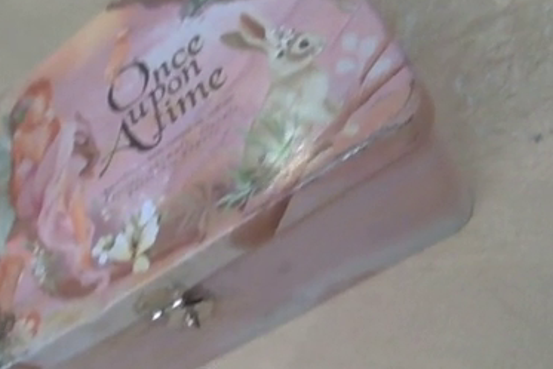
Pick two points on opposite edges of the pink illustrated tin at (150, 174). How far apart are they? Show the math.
True span ~ 18.7 cm
Opposite edges: (76, 34), (239, 343)
Apparent span = sqrt((239 - 76)**2 + (343 - 34)**2) = 349 px
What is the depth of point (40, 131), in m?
0.30
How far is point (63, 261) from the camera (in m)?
0.25
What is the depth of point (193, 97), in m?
0.24
